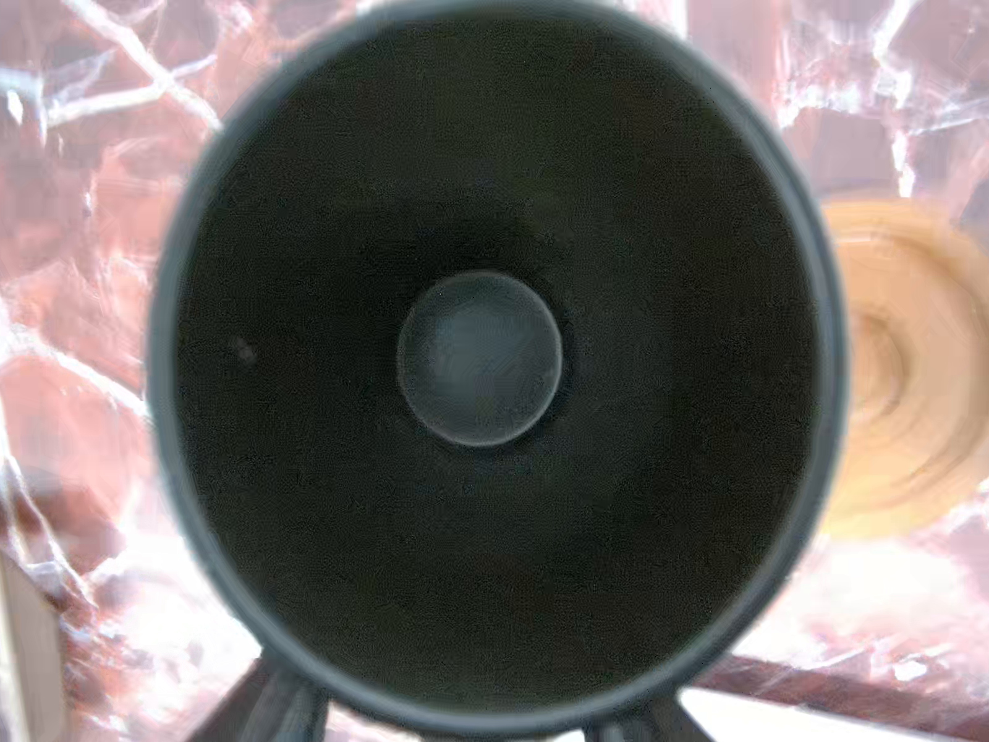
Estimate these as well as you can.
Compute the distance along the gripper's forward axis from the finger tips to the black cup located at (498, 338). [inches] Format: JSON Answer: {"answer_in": 3.0}
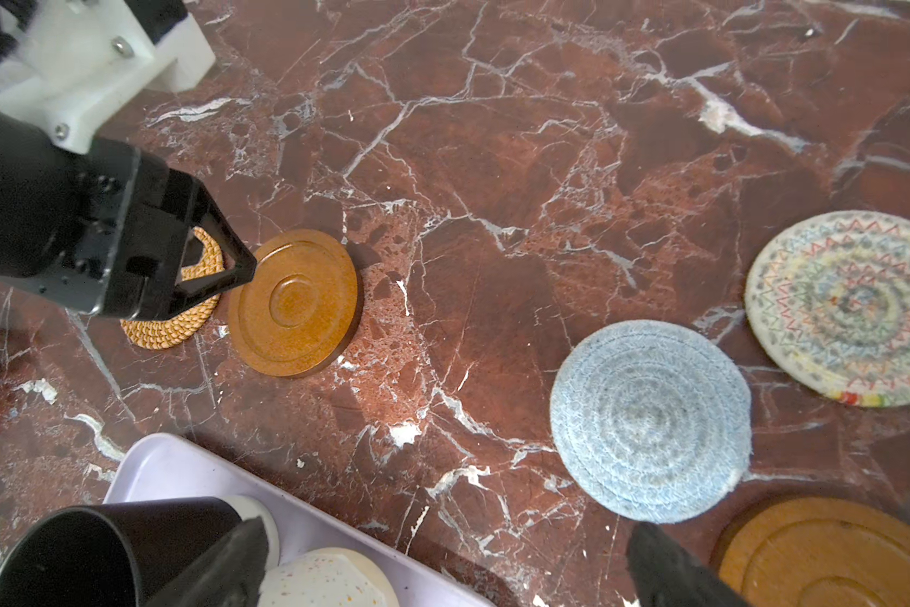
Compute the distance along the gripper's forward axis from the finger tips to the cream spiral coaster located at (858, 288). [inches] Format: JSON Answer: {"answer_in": 5.0}
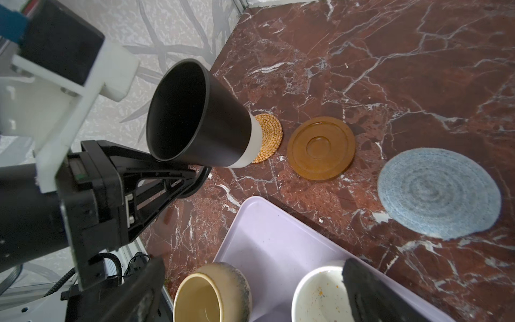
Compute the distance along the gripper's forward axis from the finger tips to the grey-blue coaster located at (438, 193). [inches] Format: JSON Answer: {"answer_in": 4.6}
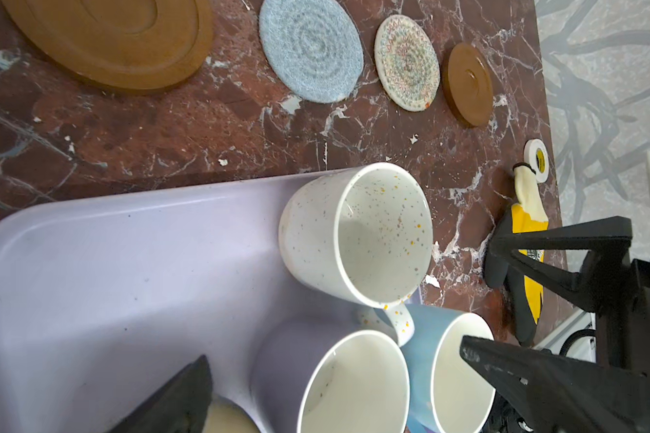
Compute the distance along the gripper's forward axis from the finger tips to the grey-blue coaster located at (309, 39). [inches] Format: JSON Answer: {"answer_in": 10.5}
